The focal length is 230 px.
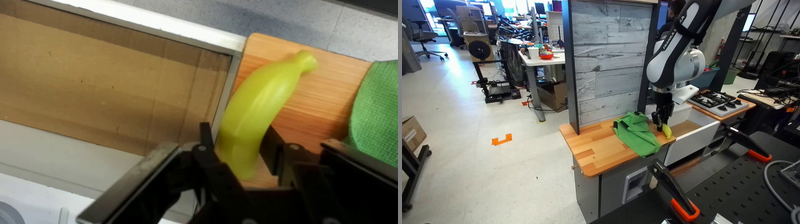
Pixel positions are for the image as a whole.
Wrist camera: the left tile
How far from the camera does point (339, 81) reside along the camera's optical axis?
156 millimetres

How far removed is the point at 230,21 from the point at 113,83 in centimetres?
51.1

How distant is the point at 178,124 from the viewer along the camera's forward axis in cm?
27.7

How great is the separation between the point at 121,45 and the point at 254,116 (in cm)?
18.6

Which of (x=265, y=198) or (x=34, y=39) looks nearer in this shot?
(x=265, y=198)

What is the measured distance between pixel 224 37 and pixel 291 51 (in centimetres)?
4.9

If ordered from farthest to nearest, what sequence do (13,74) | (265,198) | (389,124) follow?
(13,74) → (389,124) → (265,198)

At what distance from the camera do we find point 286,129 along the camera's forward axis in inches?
6.54

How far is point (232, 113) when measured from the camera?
0.147m

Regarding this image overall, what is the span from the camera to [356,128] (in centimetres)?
14.6

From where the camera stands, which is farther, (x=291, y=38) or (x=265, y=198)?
(x=291, y=38)

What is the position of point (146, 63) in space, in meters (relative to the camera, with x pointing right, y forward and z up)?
(-0.060, 0.261, 0.057)

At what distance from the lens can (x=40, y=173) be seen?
0.207 meters

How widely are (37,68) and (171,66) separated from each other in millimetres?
161

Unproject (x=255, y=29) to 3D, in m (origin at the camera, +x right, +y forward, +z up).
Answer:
(0.167, 0.679, 0.247)

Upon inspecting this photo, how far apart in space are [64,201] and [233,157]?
5.99 inches

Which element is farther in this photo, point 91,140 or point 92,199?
point 91,140

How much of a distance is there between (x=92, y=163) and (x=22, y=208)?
0.068 metres

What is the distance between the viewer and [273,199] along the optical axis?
3.58 inches

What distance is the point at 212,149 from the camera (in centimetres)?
12.6

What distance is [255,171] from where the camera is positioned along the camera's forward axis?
0.175 m

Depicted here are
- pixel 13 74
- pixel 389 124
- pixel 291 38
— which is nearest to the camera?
pixel 389 124

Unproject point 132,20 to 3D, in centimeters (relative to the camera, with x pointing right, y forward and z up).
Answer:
(-5.2, 17.9, 7.2)
